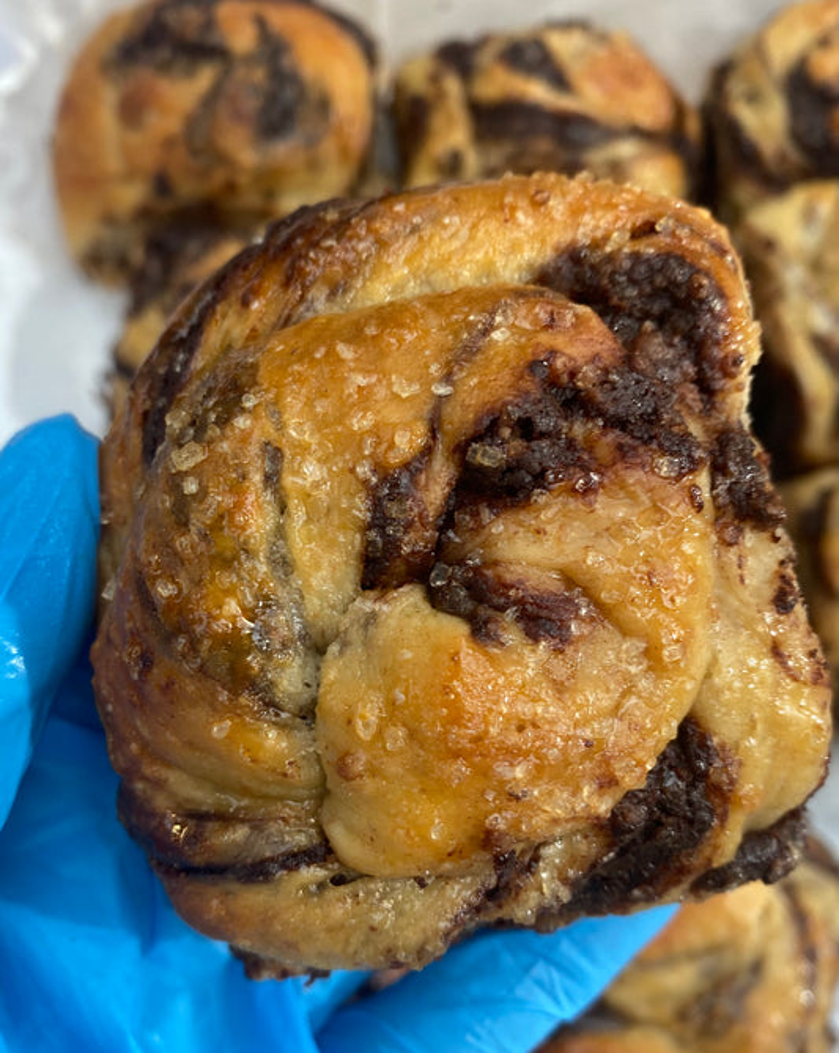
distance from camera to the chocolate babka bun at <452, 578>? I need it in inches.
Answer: I'd say 6.8 in.
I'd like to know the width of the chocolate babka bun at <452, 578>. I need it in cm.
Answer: Approximately 9.5 cm.
